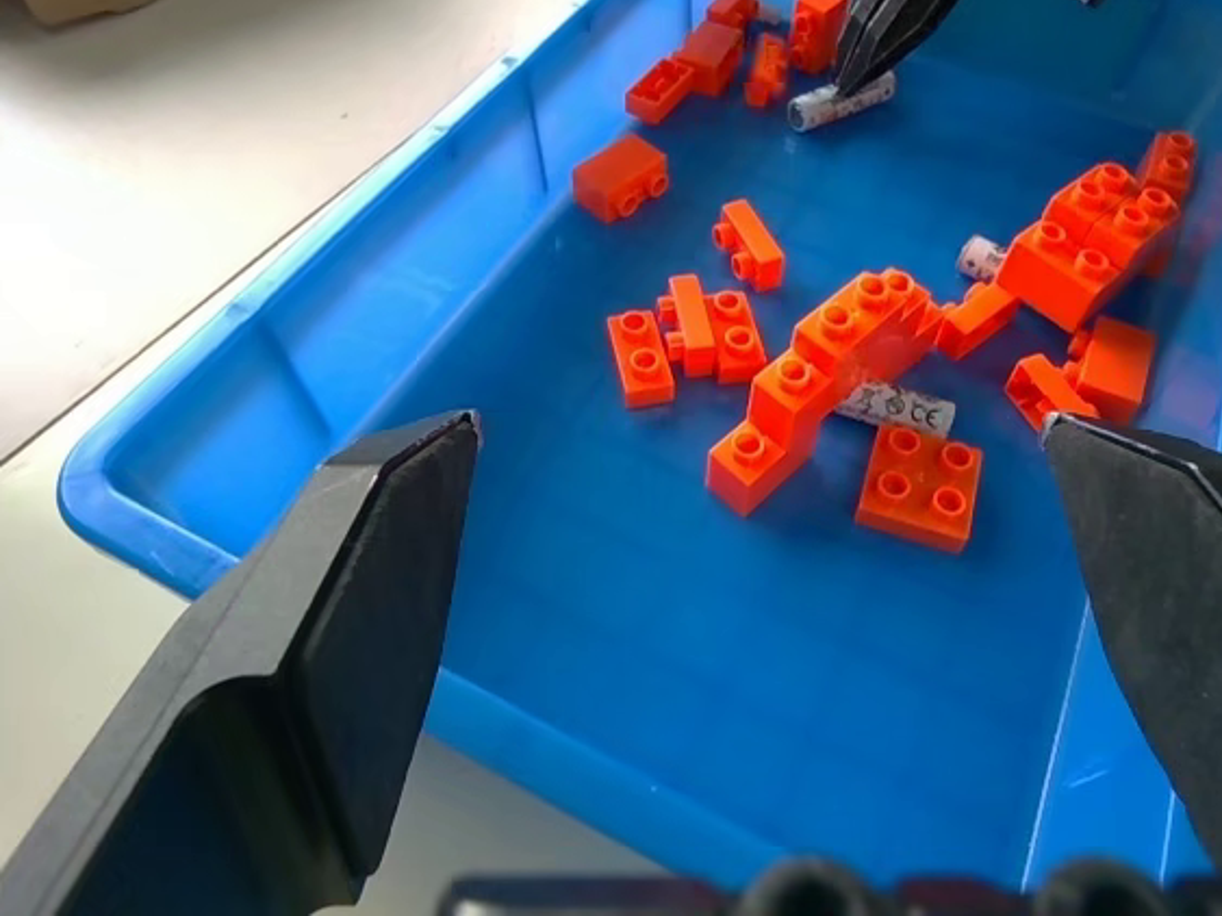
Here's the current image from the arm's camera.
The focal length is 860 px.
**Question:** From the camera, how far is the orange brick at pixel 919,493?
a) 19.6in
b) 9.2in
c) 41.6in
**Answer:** b

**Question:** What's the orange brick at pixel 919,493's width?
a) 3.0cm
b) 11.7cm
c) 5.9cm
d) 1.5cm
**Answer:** a

